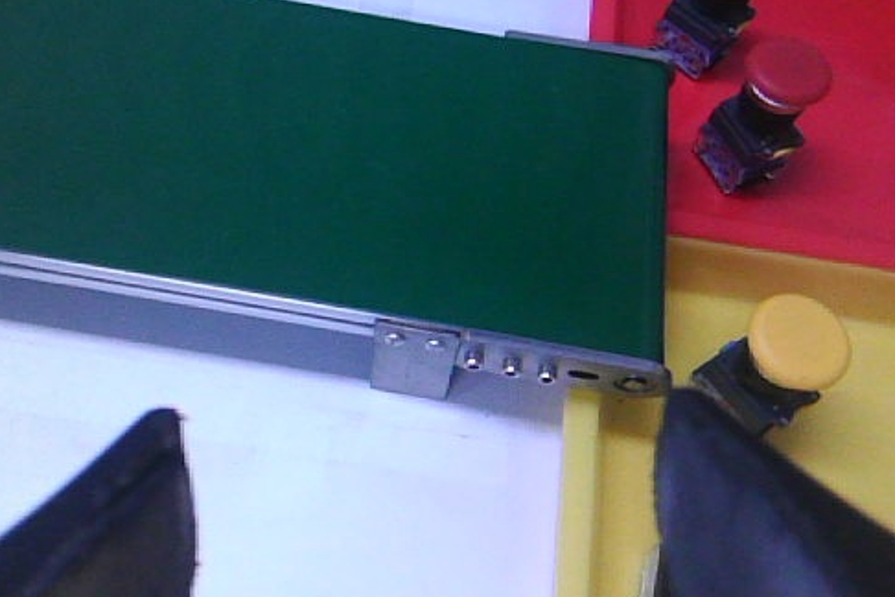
**Question:** After rotating the image 180 degrees, would the red-capped button at (790, 74) be shown higher than the yellow button at (798, 341)?
**Answer:** no

**Question:** Which vertical line of a 3x3 composition grid lies closer to the yellow button at (798, 341): left or right?
**Answer:** right

**Question:** If the image were mistakenly rotated a full 360 degrees, which side of centre would the yellow button at (798, 341) land on, right or left?
**Answer:** right

